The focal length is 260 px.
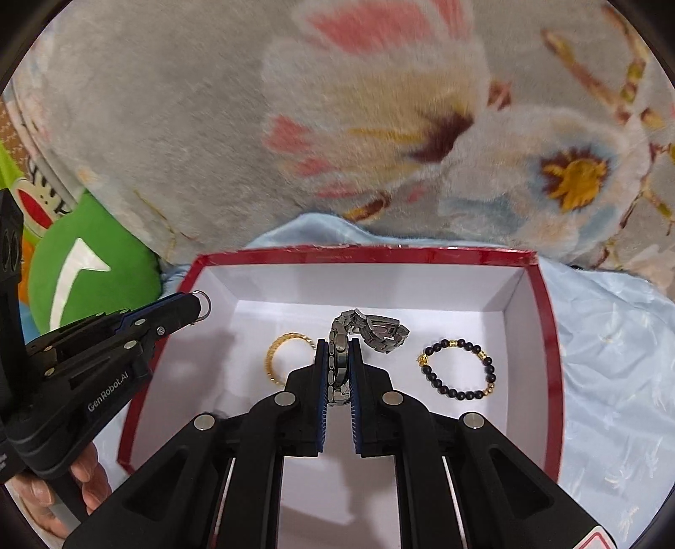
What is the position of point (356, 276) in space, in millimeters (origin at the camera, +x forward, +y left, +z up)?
(226, -15, 6)

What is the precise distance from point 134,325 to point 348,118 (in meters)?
0.185

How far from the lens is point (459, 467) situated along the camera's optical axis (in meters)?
0.054

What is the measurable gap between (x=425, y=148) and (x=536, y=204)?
0.364 feet

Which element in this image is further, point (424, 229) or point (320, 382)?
point (424, 229)

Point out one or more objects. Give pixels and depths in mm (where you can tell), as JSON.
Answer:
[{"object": "gold bracelet", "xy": [281, 355]}, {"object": "silver metal watch", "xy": [371, 327], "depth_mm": 133}, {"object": "black bead bracelet", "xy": [460, 368]}, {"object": "blue sheet", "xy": [612, 338]}]

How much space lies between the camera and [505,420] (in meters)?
0.163

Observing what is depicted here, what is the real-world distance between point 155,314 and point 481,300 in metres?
0.250

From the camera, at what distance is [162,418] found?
0.653 ft

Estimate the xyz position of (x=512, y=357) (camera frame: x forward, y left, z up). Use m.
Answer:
(0.182, -0.149, -0.063)

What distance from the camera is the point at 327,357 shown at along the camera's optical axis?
0.360 feet

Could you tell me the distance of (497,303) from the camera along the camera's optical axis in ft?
0.687

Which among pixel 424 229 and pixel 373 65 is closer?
pixel 373 65

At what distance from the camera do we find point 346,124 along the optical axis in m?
0.161

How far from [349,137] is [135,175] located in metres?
0.270

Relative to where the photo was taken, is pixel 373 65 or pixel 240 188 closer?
pixel 373 65

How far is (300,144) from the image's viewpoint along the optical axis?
18.5 centimetres

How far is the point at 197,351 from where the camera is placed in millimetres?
258
